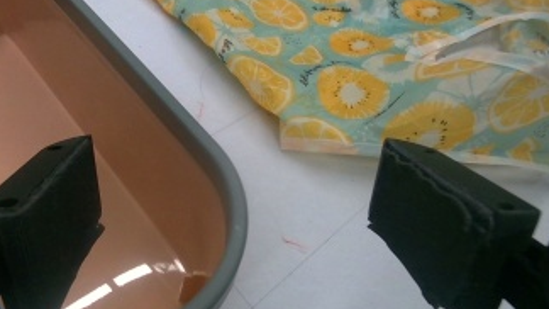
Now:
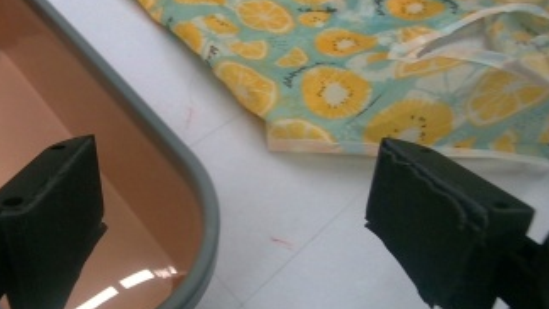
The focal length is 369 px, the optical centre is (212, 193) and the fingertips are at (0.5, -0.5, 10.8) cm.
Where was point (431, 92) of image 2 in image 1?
[454, 95]
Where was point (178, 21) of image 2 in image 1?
[192, 13]
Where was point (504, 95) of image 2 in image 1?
[528, 101]
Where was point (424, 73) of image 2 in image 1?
[446, 76]
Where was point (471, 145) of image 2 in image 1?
[490, 151]
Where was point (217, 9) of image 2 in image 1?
[231, 3]
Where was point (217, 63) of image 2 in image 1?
[231, 58]
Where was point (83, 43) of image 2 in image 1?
[101, 25]
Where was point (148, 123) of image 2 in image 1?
[170, 112]
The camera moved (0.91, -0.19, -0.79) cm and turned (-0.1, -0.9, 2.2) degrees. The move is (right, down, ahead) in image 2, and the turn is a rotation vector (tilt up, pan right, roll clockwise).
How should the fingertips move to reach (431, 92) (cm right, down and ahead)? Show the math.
Match in image 1: (454, 95)
Lens distortion: small
With the camera's turn undone = (454, 95) rotated by (0.1, 0.9, -2.2) degrees = (458, 84)
Disparity in x = 458 - 431 = 27 px
Pixels from centre = 458 - 212 = 246 px
Depth = (focal length * move right - pixels from centre * move ahead) / disparity = (369 * 0.91 - 246 * (-0.79)) / 27 = (335.79 - (-194.34)) / 27 = 530.13 / 27 = 19.6 cm
Right of the camera ~ 11.8 cm
Down from the camera ~ -5.4 cm
From the fingertips = (right, down, depth) - fingertips = (11.8, -5.4, 19.6) - (0.5, -0.5, 10.8) = (11.3, -4.9, 8.8) cm
Would the fingertips close on that exact spot? no
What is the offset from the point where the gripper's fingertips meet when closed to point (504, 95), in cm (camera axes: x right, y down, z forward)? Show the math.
Match in image 1: (528, 101)
Lens distortion: small
With the camera's turn undone = (528, 101) rotated by (0.1, 0.9, -2.2) degrees = (534, 87)
Disparity in x = 534 - 504 = 30 px
Pixels from centre = 534 - 212 = 322 px
Depth = (focal length * move right - pixels from centre * move ahead) / disparity = (369 * 0.91 - 322 * (-0.79)) / 30 = (335.79 - (-254.38)) / 30 = 590.17 / 30 = 19.7 cm
Right of the camera ~ 15.8 cm
Down from the camera ~ -5.3 cm
From the fingertips = (right, down, depth) - fingertips = (15.8, -5.3, 19.7) - (0.5, -0.5, 10.8) = (15.3, -4.8, 8.9) cm
Would the fingertips close on that exact spot? no
